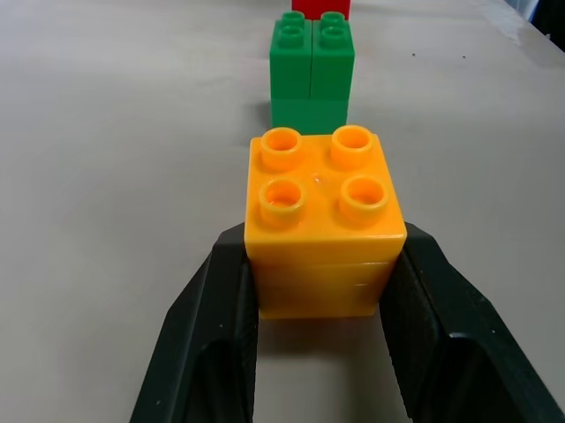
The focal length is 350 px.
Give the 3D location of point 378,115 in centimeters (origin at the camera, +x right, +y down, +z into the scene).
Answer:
(4.3, -4.4, 15.7)

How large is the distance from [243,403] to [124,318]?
0.041 metres

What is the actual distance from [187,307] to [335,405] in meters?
0.041

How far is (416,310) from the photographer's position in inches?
2.62

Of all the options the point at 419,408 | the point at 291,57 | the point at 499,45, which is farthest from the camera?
the point at 499,45

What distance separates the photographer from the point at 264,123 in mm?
154

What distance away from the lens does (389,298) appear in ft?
0.270

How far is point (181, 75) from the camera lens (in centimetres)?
18.4

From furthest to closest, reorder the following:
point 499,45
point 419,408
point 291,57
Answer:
point 499,45 → point 291,57 → point 419,408

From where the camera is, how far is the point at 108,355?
3.35 inches

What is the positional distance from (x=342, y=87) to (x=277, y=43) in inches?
1.12

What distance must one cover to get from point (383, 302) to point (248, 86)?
0.132 m

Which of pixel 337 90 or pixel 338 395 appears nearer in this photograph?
pixel 338 395

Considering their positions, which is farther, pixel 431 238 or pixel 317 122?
pixel 317 122

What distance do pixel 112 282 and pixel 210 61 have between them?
0.142 meters

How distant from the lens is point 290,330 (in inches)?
3.30

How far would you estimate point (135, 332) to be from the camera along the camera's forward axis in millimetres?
88

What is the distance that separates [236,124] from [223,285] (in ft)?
0.335

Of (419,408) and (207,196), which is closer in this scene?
(419,408)

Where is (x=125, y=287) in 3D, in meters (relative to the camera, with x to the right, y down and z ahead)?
(-0.044, 0.021, 0.098)

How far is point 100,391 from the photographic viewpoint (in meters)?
0.080

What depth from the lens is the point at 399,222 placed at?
2.81 inches

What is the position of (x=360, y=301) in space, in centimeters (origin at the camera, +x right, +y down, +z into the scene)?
(1.9, 2.2, 8.7)
